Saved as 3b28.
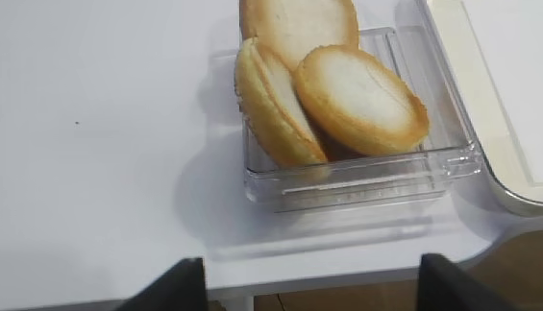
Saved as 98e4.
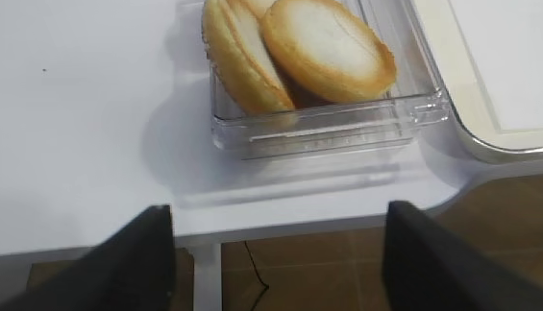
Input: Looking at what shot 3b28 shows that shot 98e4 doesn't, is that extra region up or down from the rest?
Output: up
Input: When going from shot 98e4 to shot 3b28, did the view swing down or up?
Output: up
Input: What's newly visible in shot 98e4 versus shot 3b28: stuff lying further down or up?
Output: down
